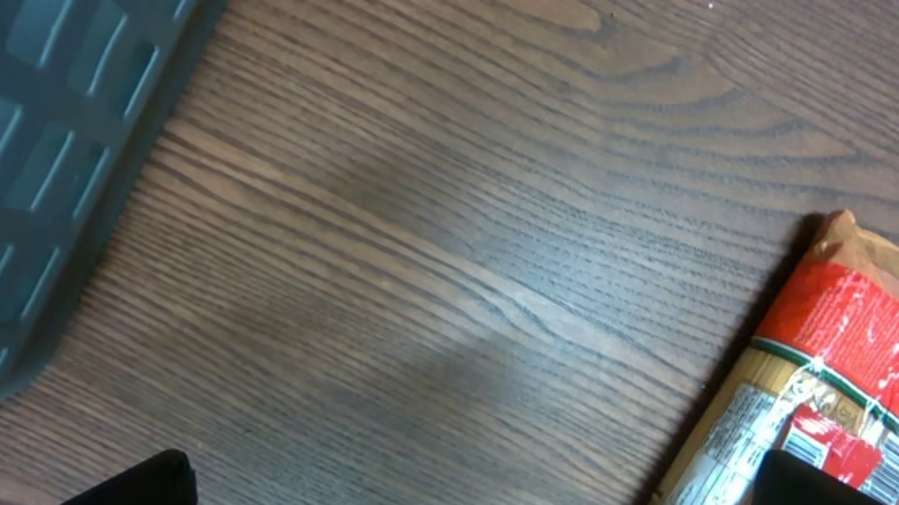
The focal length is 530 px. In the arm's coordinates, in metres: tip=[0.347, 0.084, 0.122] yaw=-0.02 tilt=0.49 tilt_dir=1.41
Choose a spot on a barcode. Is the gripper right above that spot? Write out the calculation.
Barcode: pixel (883, 486)
Where the gripper would land: (439, 380)
Error right in the image ≈ 0.173 m
Error up in the image ≈ -0.037 m
Image right, in the arm's axes = (cos(yaw), sin(yaw)) = (cos(-0.02), sin(-0.02)) = (1.000, -0.020)
Image up, in the arm's axes = (-sin(yaw), cos(yaw)) = (0.020, 1.000)
Move = error right × image right + error up × image up = 0.173 × (1.000, -0.020) + (-0.037) × (0.020, 1.000) = (0.172, -0.040) m
New position = tip + move = (0.347, 0.084) + (0.172, -0.040) = (0.519, 0.044) m
Distance to move = √(0.172² + (-0.040)²) = 0.177 m
Lined up (within 0.02 m)? 0.177 ≥ 0.02, so no
